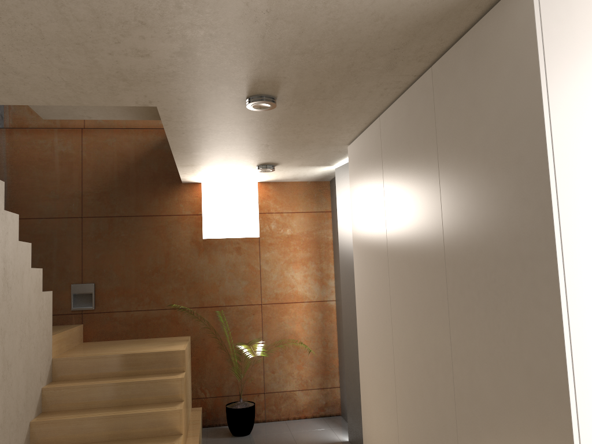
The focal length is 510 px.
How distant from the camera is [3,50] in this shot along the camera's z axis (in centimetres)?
218

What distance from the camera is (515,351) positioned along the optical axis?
6.14 ft

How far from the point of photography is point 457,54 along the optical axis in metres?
2.25

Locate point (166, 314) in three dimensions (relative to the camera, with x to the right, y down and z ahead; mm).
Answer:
(-1335, 948, 5272)

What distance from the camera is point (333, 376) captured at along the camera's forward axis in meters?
5.48

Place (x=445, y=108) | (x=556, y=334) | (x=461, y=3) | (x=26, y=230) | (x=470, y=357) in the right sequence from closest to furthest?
(x=556, y=334) → (x=461, y=3) → (x=470, y=357) → (x=445, y=108) → (x=26, y=230)

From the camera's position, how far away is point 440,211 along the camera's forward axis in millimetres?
2451

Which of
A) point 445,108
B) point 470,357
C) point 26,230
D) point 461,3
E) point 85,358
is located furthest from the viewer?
point 26,230

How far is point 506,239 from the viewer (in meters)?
1.91

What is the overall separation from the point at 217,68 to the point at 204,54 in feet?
0.56

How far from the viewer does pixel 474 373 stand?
2.17 meters

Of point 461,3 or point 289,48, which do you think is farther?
point 289,48

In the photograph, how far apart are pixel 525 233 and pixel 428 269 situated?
2.80 ft

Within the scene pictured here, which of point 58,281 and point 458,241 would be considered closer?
point 458,241

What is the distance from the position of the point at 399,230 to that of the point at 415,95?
78 centimetres

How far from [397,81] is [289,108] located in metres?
0.70

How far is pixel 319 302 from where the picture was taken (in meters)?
5.54

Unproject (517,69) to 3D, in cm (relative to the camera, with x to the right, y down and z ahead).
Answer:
(78, -54, 181)

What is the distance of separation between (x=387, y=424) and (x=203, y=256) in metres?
2.77

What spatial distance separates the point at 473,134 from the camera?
2128 millimetres

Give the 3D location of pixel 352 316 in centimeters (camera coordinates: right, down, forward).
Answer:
(50, 83, 452)

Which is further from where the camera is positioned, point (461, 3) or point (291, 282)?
point (291, 282)

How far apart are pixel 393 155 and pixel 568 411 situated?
1.79 m
